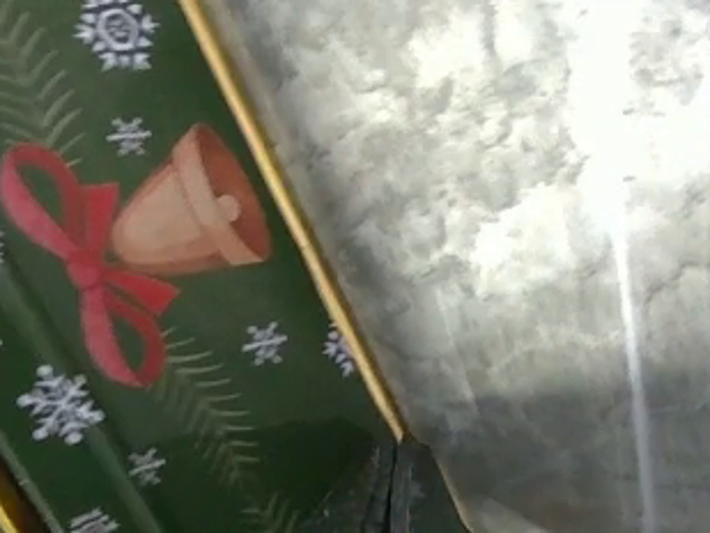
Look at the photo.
Operator: I'd like the distance from the camera to the spot at 499,476.
Robot: Roughly 132 mm.
Operator: what depth is the spot at 525,394 at
Robot: Roughly 116 mm.
Operator: So how far away from us is the spot at 26,309 in this picture?
Robot: Roughly 116 mm.
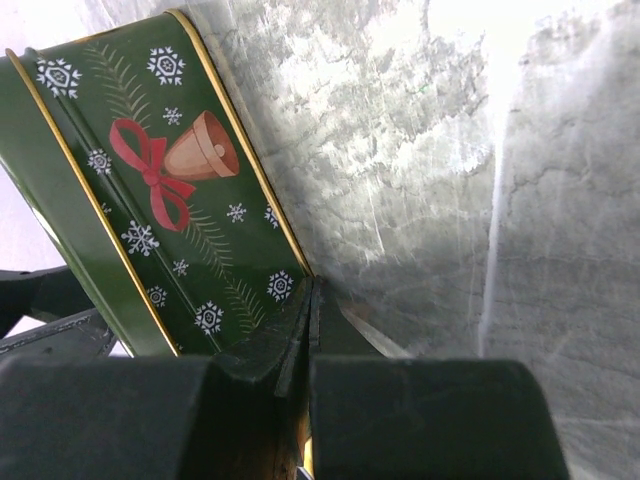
Operator: I'd like the distance from the camera to the spot at 220,94.
Robot: Roughly 120 mm.
Operator: what depth is the spot at 296,236 at
Robot: Roughly 142 mm.
Operator: So how far away from us is the spot at 512,334 in this picture?
Robot: Roughly 82 mm.
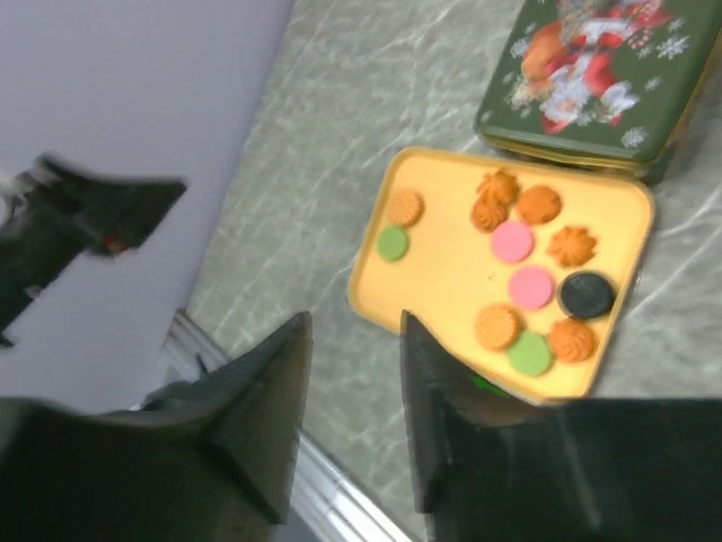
Operator: I'd like the distance from the camera to the spot at 677,213.
Robot: Roughly 380 mm.
Operator: what depth is the spot at 666,256 at
Robot: Roughly 380 mm.
Operator: So how far away from us is the spot at 508,121 in this picture?
Robot: Roughly 421 mm.
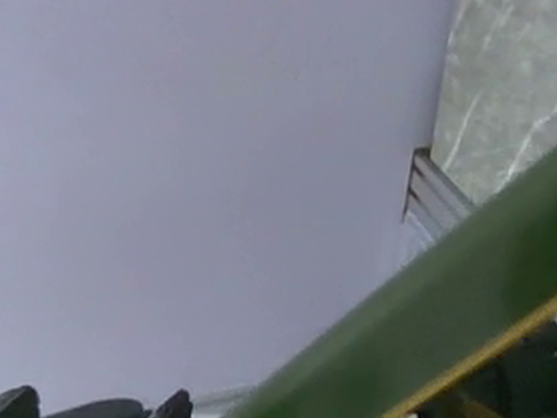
Operator: I'd like the distance from the camera to the spot at 159,322.
Robot: Roughly 859 mm.
Operator: what depth is the spot at 495,69 at
Robot: Roughly 690 mm.
Operator: So how far away from us is the spot at 137,326 in this picture?
Robot: Roughly 850 mm.
